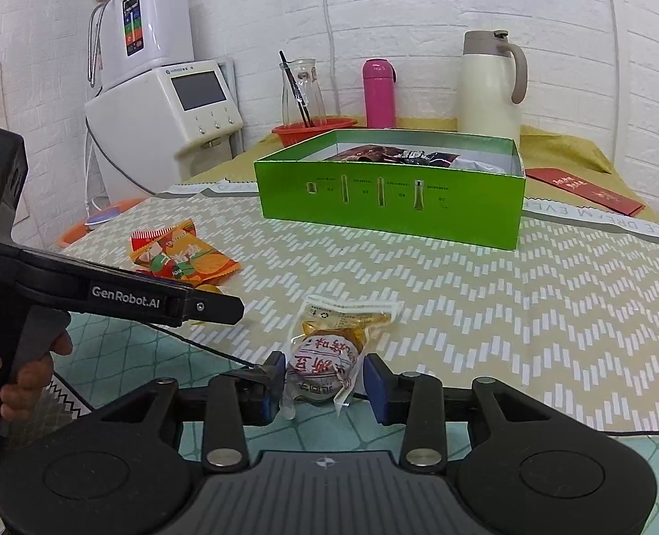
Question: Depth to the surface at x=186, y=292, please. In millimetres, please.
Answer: 152 millimeters

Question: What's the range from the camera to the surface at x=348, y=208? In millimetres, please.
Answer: 330 millimeters

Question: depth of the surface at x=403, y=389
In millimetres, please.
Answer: 93 millimeters

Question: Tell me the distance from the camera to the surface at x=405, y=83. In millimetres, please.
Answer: 664 millimeters

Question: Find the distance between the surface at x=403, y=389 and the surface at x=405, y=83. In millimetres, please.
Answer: 738 millimeters

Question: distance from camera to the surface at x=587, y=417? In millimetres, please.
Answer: 125 millimeters

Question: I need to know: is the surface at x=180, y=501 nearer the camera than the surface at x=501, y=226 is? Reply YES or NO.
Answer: YES

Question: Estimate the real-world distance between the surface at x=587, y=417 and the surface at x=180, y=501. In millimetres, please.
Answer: 183 millimeters

